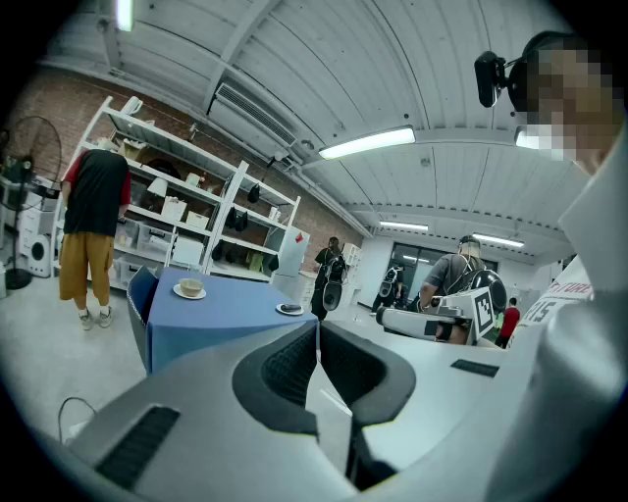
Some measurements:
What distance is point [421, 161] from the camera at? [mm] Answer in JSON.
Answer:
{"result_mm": 1642}
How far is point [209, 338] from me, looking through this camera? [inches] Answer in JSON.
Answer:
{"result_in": 16.3}
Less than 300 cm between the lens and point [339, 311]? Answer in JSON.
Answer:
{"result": false}
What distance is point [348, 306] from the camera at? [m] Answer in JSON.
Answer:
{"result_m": 4.336}
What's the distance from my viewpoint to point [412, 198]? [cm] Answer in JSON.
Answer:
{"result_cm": 261.1}
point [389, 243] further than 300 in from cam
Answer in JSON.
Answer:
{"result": false}
